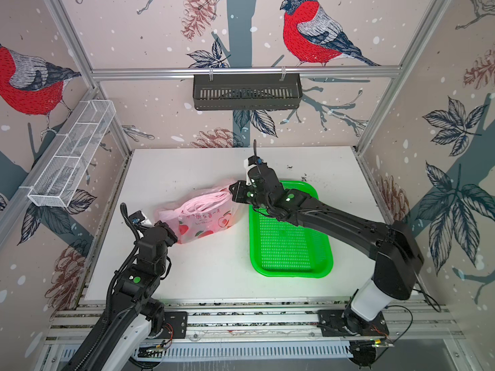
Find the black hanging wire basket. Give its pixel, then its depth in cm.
(221, 92), 110.3 cm
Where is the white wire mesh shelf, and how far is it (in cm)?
(69, 156), 79.4 cm
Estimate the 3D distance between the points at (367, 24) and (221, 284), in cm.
103.7
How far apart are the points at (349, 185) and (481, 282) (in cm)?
52.9
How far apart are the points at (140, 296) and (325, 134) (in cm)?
108.4
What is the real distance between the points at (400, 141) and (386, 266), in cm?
73.6
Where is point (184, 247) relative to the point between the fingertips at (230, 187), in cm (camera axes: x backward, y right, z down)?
-7.9, -17.0, 22.9
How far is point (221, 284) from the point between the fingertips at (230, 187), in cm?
33.1
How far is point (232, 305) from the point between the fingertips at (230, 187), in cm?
38.9
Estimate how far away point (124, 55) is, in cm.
93.6
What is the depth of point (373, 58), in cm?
93.2
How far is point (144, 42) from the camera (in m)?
0.91
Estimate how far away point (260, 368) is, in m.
0.68
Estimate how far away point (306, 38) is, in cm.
90.4
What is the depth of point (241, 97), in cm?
109.6
